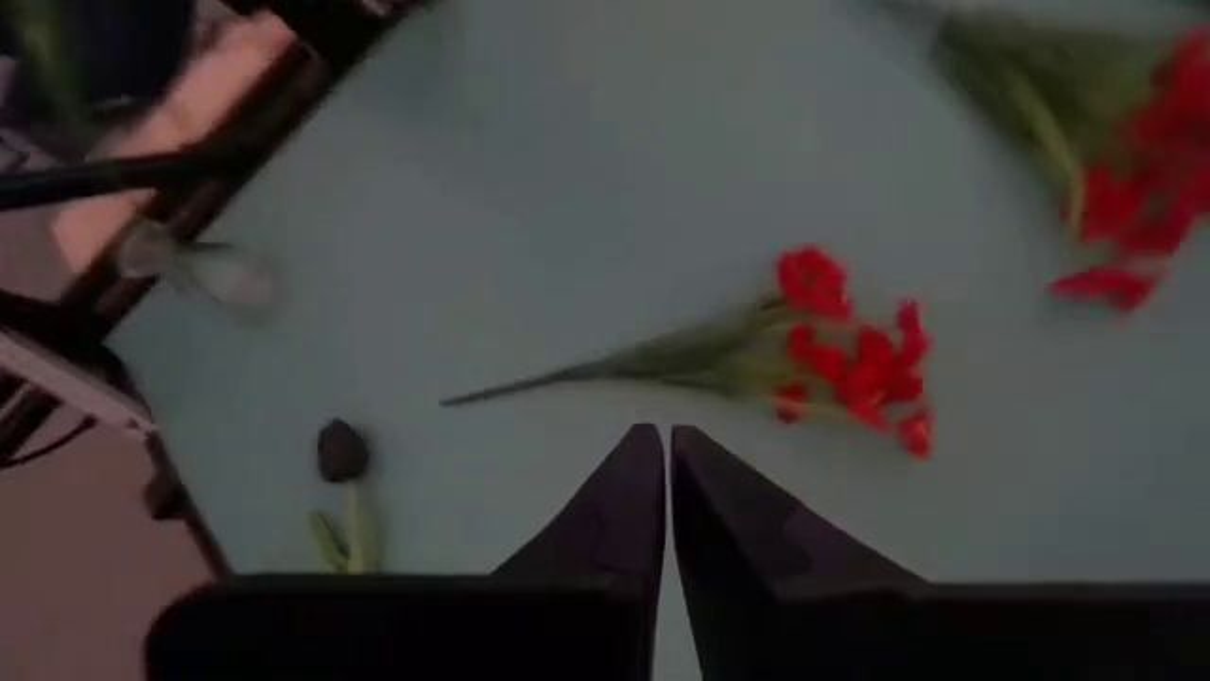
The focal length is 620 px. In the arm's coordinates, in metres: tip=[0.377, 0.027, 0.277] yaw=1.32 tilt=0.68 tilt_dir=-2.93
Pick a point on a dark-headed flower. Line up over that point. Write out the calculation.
Dark-headed flower: pixel (343, 451)
Where the gripper would land: (791, 479)
Gap right in the image ≈ -0.305 m
Gap up in the image ≈ 0.021 m
Image right, in the arm's axes = (cos(yaw), sin(yaw)) = (cos(1.32), sin(1.32)) = (0.248, 0.969)
Image up, in the arm's axes = (-sin(yaw), cos(yaw)) = (-0.969, 0.248)
Move = gap right · image right + gap up · image up = -0.305 · (0.248, 0.969) + 0.021 · (-0.969, 0.248) = (-0.096, -0.290) m
Target = tip + move = (0.377, 0.027) + (-0.096, -0.290) = (0.281, -0.263) m
Length of the move = √((-0.096)² + (-0.290)²) = 0.305 m
Already lined up (within 0.02 m)? 0.305 ≥ 0.02, so no
